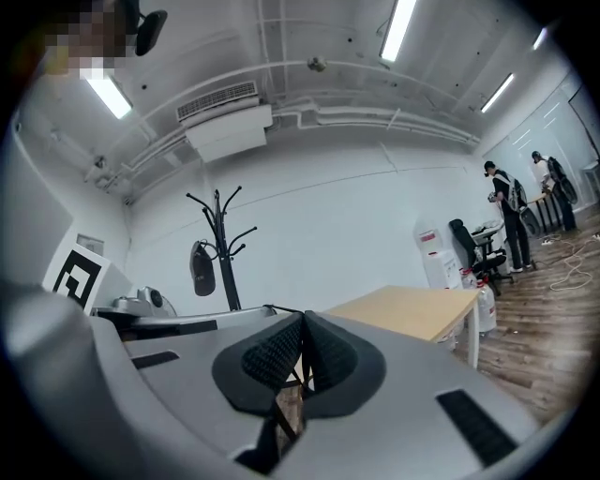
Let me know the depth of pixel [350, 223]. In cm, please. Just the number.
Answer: 168
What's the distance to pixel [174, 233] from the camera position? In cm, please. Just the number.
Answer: 158
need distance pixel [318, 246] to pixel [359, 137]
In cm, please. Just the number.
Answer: 209
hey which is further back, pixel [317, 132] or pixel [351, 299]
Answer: pixel [317, 132]
